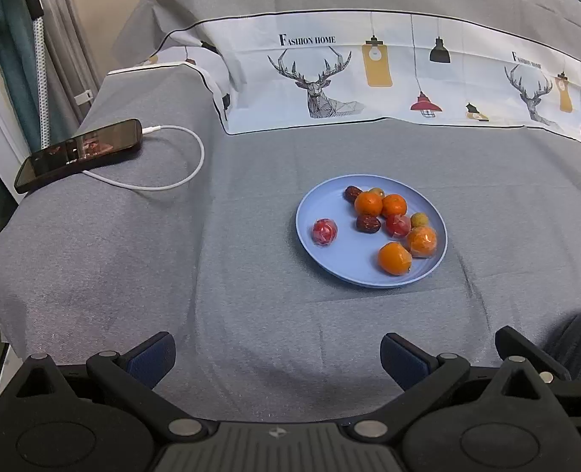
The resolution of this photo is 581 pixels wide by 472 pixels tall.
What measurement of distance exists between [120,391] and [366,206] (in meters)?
0.383

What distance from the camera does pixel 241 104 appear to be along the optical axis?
2.145 feet

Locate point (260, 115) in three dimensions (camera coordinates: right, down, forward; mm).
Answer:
(-62, -260, 645)

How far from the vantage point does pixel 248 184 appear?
502 mm

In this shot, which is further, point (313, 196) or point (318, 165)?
point (318, 165)

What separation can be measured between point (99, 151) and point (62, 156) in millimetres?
54

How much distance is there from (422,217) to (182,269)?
0.309 m

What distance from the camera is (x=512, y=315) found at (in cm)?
30.7

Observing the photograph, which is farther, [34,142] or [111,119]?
[34,142]

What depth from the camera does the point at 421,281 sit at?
35.4 cm

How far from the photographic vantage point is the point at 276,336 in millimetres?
326

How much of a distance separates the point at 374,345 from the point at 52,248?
327 millimetres

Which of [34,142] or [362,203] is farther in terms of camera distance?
[34,142]

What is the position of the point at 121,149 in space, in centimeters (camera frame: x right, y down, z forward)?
(-17.8, -9.5, 29.4)

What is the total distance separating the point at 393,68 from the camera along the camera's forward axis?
0.645 meters

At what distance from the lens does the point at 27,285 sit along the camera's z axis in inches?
7.33

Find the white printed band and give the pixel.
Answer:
[374,73]

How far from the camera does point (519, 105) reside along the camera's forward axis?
638 millimetres

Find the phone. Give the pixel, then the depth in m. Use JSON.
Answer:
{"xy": [77, 154], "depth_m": 0.288}
